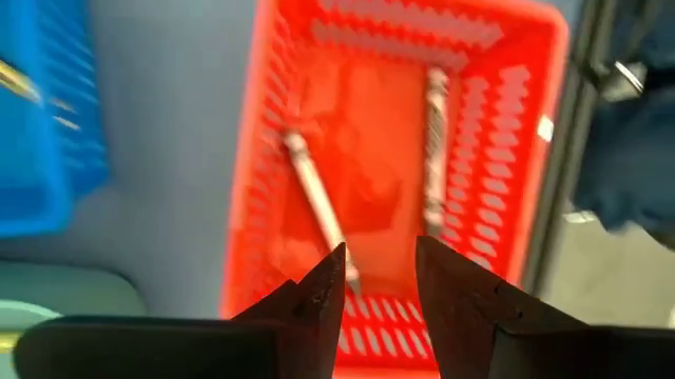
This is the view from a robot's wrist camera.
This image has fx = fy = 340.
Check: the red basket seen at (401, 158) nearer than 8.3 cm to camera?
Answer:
No.
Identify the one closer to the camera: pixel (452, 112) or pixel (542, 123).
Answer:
Pixel (542, 123).
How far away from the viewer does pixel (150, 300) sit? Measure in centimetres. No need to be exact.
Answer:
17 cm.
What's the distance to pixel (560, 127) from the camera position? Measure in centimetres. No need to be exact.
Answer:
20 cm.
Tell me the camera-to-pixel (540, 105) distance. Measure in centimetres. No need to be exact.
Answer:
13 cm.
